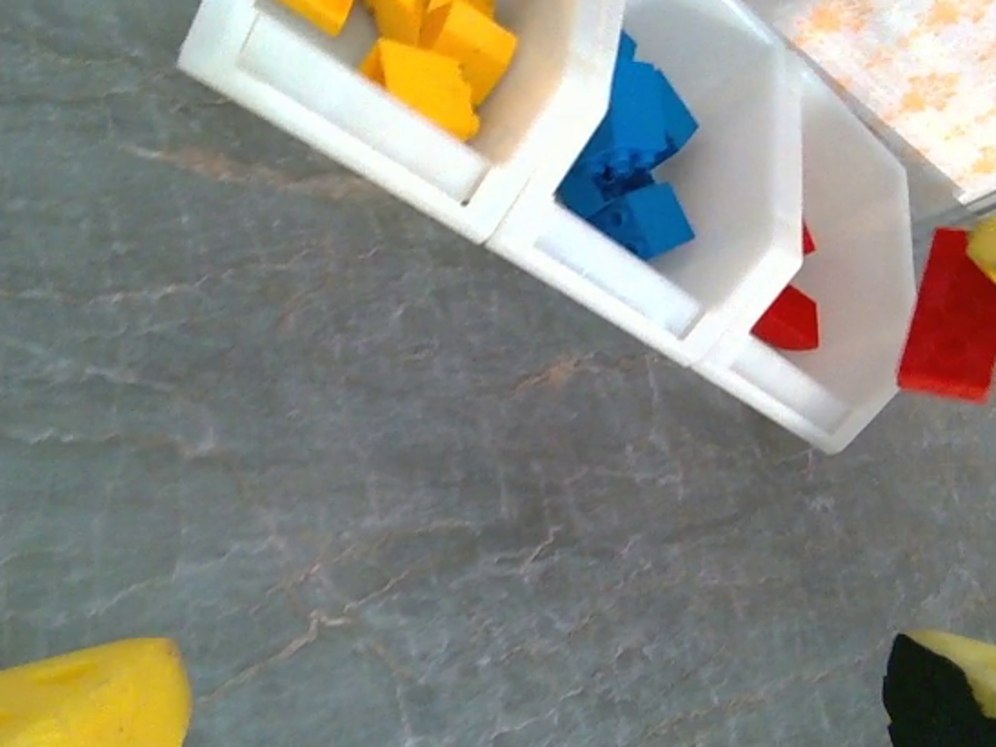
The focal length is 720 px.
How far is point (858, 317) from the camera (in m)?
0.410
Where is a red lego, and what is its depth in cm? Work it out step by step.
Position in the image: (960, 313)
Opposite edges: (941, 395), (970, 260)
Apparent span = sqrt((970 - 941)**2 + (395 - 260)**2) = 138 px
Real span ~ 5.2 cm
Depth = focal length * real span / apparent span = 720 * 5.2 / 138 = 27.1 cm
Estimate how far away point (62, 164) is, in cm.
22.2
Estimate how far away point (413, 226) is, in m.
0.299
